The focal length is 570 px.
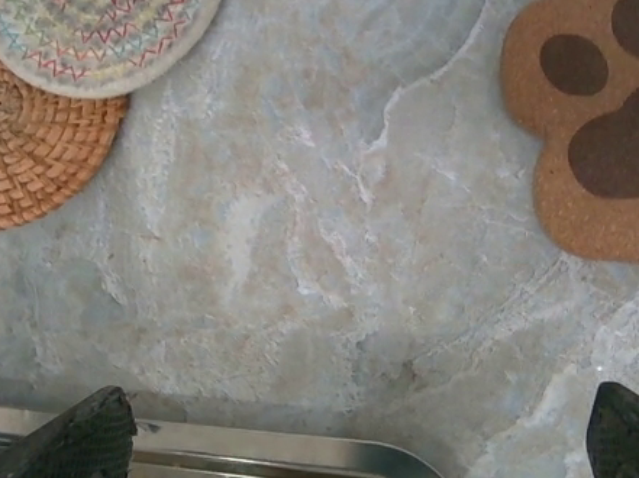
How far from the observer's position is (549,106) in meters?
0.188

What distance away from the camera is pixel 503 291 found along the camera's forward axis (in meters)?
0.196

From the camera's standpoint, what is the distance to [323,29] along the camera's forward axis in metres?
0.218

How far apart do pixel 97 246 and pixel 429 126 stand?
0.143 metres

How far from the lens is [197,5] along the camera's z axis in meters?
0.223

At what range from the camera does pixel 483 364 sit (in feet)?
0.646

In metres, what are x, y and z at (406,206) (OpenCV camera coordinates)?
(0.032, -0.012, 0.206)

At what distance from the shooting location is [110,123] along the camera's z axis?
23.1 centimetres

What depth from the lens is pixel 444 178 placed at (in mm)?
203

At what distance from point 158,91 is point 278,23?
0.188 feet

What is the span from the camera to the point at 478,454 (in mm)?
196

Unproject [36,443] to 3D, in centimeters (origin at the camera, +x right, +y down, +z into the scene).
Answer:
(-3.6, 2.6, 7.5)

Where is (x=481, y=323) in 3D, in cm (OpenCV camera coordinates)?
(5.7, 3.0, 19.8)

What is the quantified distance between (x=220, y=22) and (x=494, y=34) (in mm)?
109

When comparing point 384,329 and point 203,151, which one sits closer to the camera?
point 384,329

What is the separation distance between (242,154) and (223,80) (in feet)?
0.105

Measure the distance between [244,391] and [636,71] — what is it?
0.591 feet

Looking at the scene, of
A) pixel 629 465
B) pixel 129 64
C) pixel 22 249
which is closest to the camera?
pixel 629 465

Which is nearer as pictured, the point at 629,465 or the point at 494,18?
the point at 629,465

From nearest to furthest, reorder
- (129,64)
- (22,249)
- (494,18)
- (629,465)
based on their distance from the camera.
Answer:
(629,465) < (494,18) < (129,64) < (22,249)

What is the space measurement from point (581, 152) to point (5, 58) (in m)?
0.224

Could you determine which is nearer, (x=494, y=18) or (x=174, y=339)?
(x=494, y=18)

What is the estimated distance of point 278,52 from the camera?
22.2 cm
